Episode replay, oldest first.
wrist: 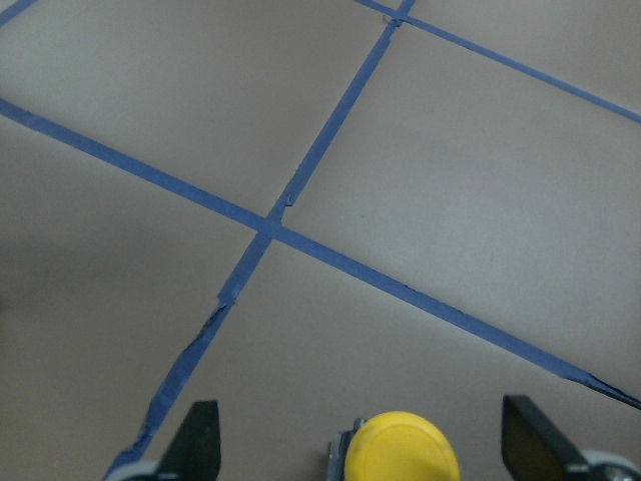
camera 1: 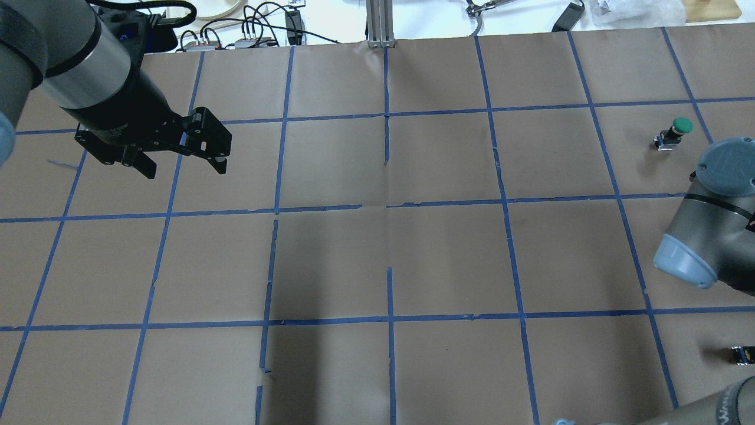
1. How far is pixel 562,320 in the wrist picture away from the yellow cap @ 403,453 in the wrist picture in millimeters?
173 mm
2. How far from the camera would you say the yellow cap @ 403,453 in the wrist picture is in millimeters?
149 mm
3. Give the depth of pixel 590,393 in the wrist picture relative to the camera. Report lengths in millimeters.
256 mm
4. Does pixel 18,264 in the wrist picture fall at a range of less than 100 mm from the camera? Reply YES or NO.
NO
